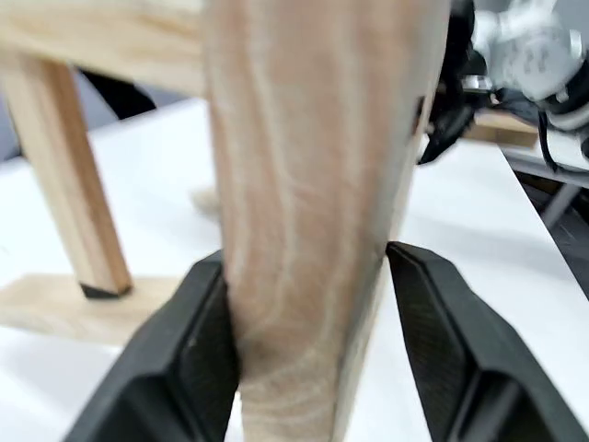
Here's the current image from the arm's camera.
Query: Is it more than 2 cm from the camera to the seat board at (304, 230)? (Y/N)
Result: Y
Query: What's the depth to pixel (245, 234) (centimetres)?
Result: I'd say 6.3 cm.
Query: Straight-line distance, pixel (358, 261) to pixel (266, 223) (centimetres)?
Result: Around 2.2 cm.
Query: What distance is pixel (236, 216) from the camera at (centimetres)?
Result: 6.2 cm, roughly.
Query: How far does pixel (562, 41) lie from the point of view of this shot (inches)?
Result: I'd estimate 9.2 in.
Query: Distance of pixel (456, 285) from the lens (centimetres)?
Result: Depth: 6.4 cm.
